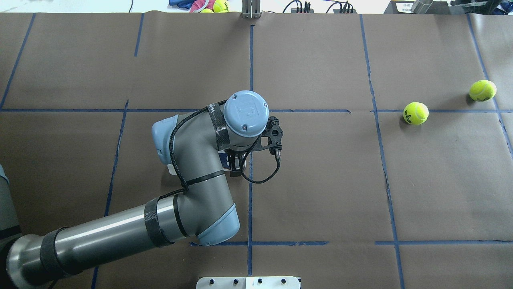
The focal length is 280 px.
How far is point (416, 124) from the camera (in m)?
0.88
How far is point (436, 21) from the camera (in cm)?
103.0
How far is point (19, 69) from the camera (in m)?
0.94
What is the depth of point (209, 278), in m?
0.72
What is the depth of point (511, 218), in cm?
78.9
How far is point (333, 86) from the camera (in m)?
0.93
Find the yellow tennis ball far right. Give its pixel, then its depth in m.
(483, 90), 0.871 m
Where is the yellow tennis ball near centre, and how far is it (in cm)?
(414, 113), 83.6 cm
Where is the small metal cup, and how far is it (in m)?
(419, 7), 1.080 m
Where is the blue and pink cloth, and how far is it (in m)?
(195, 6), 1.166 m
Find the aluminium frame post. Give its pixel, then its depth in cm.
(251, 9), 99.2 cm
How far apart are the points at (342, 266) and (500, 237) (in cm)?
44.7
